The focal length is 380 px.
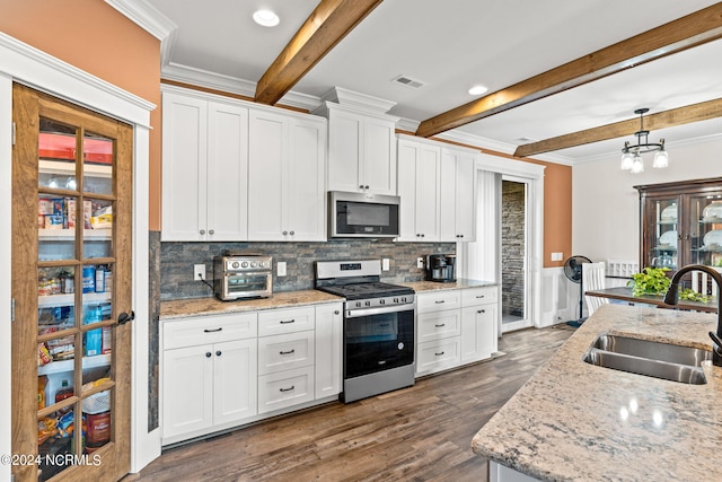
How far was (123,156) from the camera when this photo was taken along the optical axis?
213 cm

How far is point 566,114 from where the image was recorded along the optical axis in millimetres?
4043

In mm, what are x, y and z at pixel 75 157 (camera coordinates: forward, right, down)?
(1882, -1422, -415)

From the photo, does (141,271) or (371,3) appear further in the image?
(141,271)

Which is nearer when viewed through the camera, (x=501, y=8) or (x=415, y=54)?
(x=501, y=8)

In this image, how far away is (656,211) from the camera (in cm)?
484

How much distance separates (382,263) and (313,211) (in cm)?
114

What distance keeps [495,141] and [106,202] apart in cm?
452

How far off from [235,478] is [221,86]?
285 centimetres

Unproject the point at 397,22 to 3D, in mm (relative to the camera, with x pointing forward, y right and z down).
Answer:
(2328, 226, -1347)

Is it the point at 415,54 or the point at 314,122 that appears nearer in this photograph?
the point at 415,54

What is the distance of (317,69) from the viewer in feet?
9.68

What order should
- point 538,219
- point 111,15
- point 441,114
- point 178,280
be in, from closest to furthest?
point 111,15 → point 178,280 → point 441,114 → point 538,219

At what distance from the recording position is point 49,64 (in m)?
1.67

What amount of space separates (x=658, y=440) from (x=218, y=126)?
2953 mm

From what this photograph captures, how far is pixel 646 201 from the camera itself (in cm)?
491

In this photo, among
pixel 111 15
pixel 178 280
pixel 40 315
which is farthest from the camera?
pixel 178 280

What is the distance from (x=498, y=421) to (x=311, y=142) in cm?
276

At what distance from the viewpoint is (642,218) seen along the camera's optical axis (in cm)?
494

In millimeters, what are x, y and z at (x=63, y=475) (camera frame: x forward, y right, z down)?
(1820, -1430, 1129)

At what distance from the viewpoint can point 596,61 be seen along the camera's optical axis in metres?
2.66

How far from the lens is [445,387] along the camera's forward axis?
3.46m

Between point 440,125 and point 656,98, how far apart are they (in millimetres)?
1995
